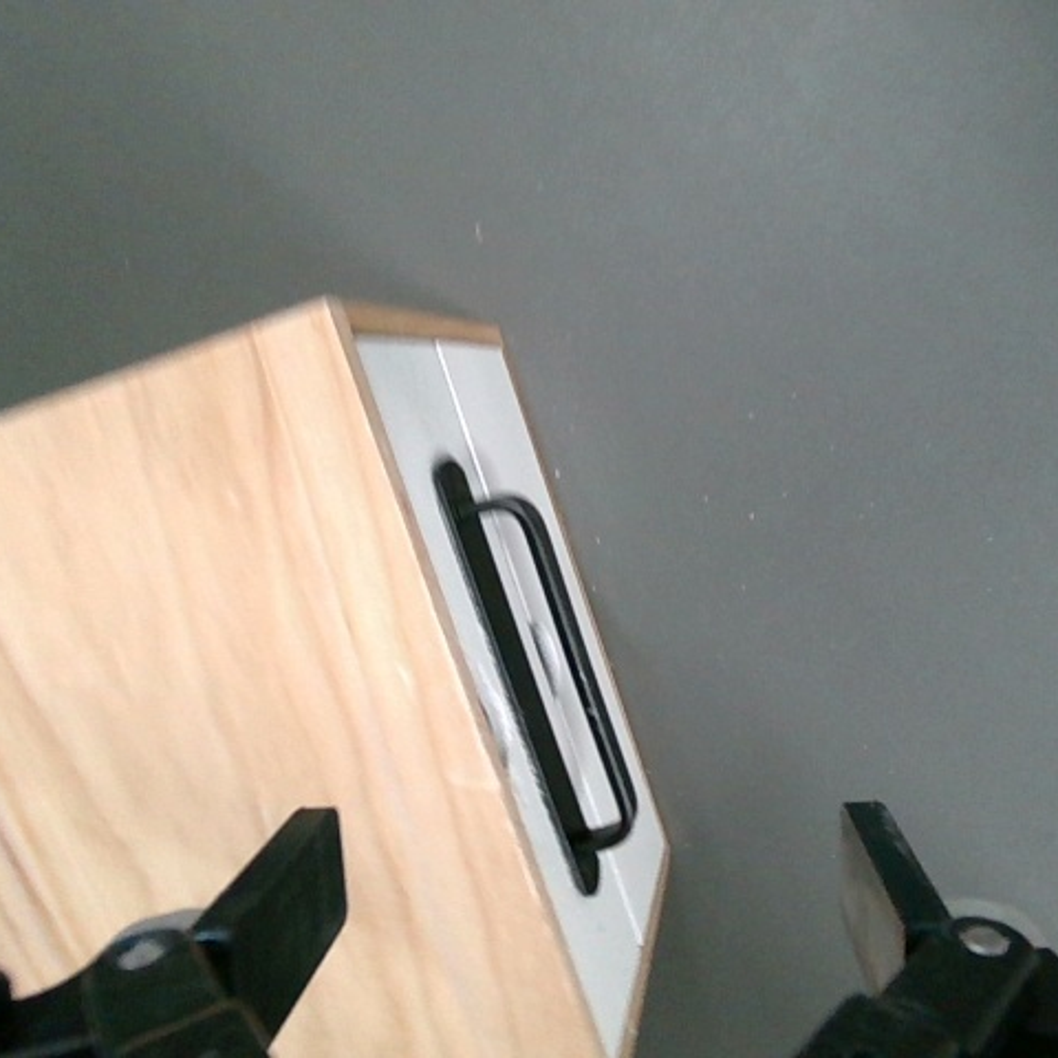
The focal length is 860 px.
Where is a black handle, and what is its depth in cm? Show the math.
Pixel: (585, 838)
Opposite edges: (508, 680), (587, 652)
Size in the image = √((587 − 508)² + (680 − 652)²) = 84 px
True size ≈ 3.6 cm
Distance = focal length × true size / size in the image = 860 × 3.6 / 84 = 36.9 cm
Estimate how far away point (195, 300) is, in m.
0.531
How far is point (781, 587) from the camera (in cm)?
51.8
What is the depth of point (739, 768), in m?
0.543
